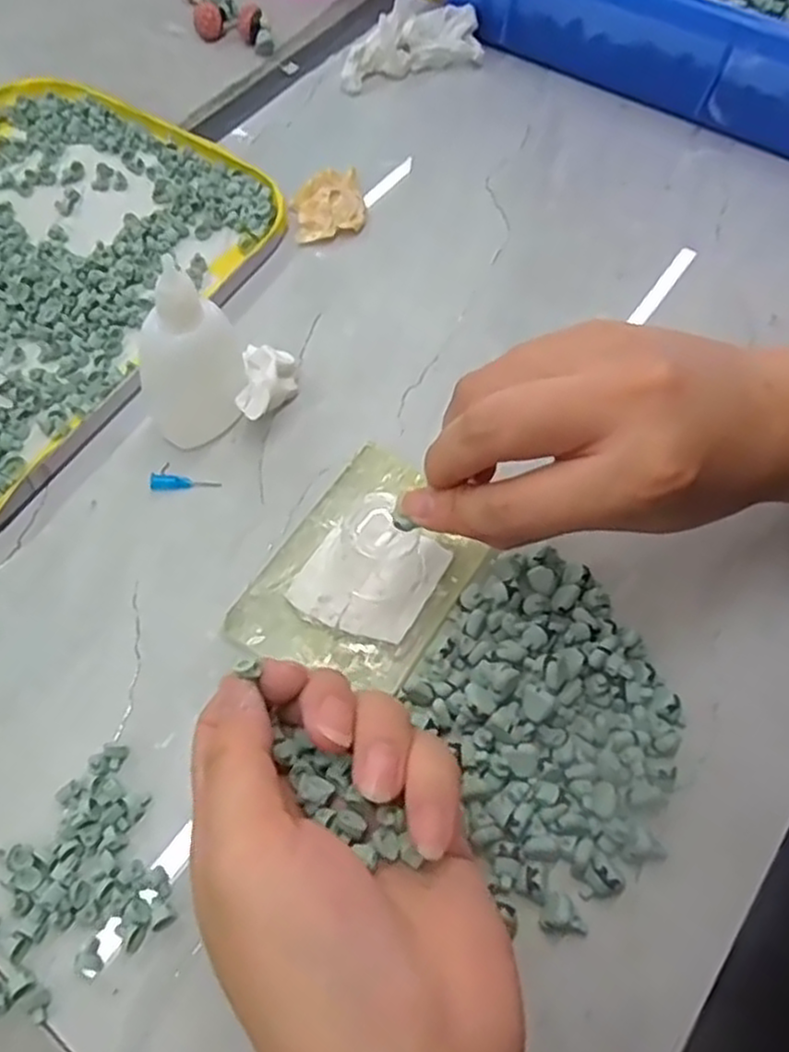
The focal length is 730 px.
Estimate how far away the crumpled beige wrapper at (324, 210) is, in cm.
39.3
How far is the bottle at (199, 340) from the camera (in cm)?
30.1
